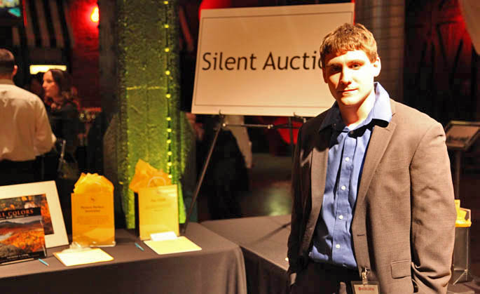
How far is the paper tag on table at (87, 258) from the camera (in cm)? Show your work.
Endpoints: (58, 259), (108, 254)
Physical size ≈ 22.5 cm
Apparent size = √((108 - 58)² + (259 - 254)²) = 50 px
Focal length ≈ 550 px
Depth = focal length · physical size / apparent size = 550 · 22.5 / 50 = 247.5 cm
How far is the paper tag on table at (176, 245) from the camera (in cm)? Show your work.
Endpoints: (143, 241), (201, 249)
Physical size ≈ 27.8 cm
Apparent size = √((201 - 143)² + (249 - 241)²) = 59 px
Depth = focal length · physical size / apparent size = 550 · 27.8 / 59 = 259.2 cm
